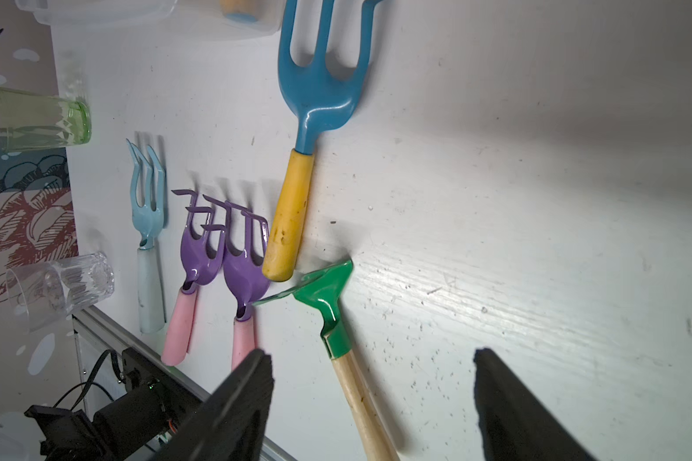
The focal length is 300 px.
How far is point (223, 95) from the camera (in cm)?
27.1
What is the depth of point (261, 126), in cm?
25.4
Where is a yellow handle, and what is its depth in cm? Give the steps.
Pixel: (286, 233)
Endpoints: (274, 281), (305, 155)
Apparent size = sqrt((305 - 274)^2 + (281 - 155)^2) = 130 px
Real size: about 9.8 cm
Distance = focal length * real size / apparent size = 300 * 9.8 / 130 = 22.6 cm
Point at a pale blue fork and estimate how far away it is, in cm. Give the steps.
Pixel: (149, 213)
Endpoints: (146, 159), (154, 331)
Apparent size = sqrt((154 - 146)^2 + (331 - 159)^2) = 172 px
Real size: about 19.8 cm
Distance = focal length * real size / apparent size = 300 * 19.8 / 172 = 34.5 cm
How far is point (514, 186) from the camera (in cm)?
16.6
